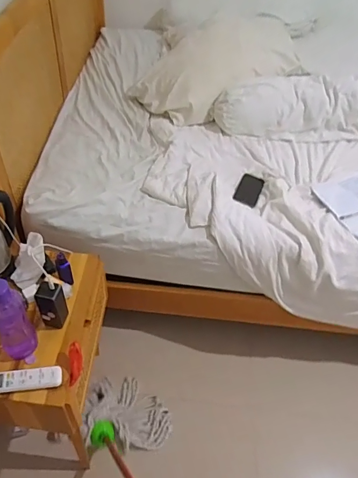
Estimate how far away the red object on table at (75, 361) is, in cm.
96.2
